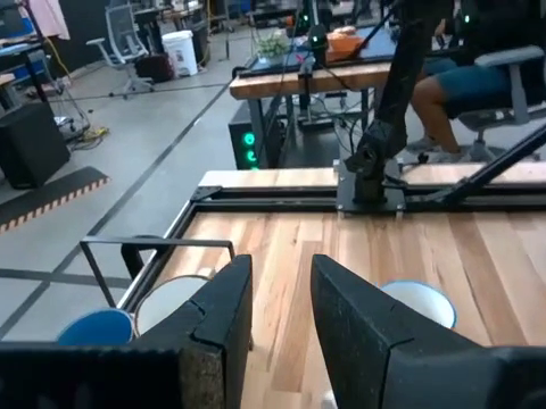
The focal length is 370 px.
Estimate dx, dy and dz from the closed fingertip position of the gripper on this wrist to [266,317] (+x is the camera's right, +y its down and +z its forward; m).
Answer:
(-0.014, 0.148, 0.437)

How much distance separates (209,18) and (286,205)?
6462 millimetres

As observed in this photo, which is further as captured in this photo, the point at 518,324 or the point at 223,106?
the point at 223,106

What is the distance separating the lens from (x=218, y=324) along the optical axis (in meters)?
0.064

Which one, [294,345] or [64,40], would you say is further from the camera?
[64,40]

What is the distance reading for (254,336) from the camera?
1.702 feet

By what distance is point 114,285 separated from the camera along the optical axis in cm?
189.5

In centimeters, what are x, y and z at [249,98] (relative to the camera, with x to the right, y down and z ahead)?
(-11.6, -51.8, 179.8)

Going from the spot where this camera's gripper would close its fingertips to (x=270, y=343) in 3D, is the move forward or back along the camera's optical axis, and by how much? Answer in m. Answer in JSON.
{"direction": "forward", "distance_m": 0.397}

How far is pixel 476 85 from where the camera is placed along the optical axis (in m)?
1.983

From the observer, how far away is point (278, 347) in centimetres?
50.0

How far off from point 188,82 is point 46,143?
2.981 meters

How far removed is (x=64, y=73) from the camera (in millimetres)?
5275

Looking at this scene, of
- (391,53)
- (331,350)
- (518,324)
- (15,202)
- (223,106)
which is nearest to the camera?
(331,350)

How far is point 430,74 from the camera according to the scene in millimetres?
2121

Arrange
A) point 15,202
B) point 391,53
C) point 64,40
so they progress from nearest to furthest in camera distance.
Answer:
point 391,53 < point 15,202 < point 64,40

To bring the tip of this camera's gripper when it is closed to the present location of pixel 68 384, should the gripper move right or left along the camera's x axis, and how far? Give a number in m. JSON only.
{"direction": "left", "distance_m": 0.023}

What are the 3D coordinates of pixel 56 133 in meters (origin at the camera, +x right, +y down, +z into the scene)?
(-2.140, -0.703, 3.510)

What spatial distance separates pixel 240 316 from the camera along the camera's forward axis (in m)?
0.072

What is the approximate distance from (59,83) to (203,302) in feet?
19.812

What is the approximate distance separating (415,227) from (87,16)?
6.245m

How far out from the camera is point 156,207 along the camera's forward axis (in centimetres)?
262.5

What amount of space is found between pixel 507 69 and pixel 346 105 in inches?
53.93

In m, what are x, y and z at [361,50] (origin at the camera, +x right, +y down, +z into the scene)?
(0.428, -0.752, 1.825)

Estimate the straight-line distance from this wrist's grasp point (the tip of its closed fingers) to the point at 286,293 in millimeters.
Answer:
488

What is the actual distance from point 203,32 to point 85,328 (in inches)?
257.12
